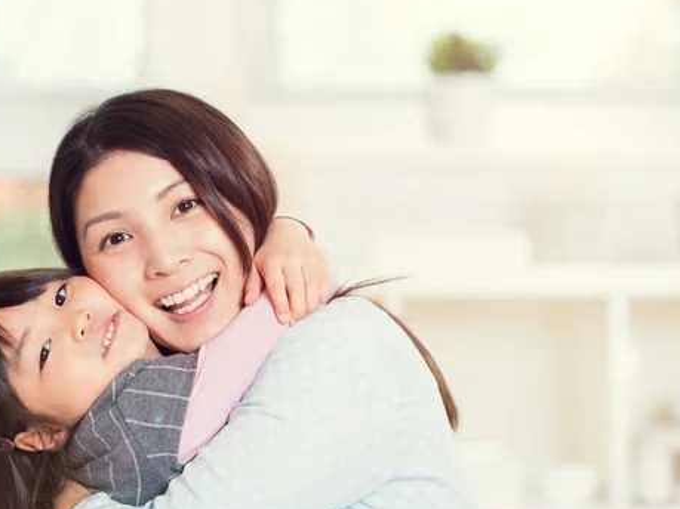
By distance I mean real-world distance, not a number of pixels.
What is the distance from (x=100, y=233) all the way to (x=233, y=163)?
168 millimetres

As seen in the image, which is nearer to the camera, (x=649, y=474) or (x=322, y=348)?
(x=322, y=348)

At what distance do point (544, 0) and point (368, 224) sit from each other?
768mm

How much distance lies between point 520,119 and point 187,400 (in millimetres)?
2101

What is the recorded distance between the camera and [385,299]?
104 inches

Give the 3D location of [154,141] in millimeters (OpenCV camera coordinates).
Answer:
(-203, -124, 1293)

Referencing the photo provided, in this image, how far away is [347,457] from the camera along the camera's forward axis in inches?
43.9

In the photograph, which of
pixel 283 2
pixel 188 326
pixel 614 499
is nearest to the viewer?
pixel 188 326

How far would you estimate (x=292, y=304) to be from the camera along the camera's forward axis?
4.09ft

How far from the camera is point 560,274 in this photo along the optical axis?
2.64 m

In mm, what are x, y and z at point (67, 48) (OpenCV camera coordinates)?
(-722, -548, 3116)

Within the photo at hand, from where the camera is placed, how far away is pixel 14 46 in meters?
3.11

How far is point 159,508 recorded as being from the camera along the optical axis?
3.53 feet

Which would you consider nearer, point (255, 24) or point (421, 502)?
point (421, 502)

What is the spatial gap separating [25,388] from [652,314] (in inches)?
84.3

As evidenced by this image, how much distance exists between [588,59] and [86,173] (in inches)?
84.2

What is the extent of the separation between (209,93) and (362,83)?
1.39 feet

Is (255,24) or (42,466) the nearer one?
(42,466)

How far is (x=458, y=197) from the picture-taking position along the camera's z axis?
10.0ft

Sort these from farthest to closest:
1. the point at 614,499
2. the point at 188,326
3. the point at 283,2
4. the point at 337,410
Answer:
the point at 283,2 → the point at 614,499 → the point at 188,326 → the point at 337,410

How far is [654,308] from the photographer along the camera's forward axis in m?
3.03

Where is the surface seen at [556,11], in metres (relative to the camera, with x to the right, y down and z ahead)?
(0.58, -0.65, 3.17)

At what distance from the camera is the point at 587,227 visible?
111 inches
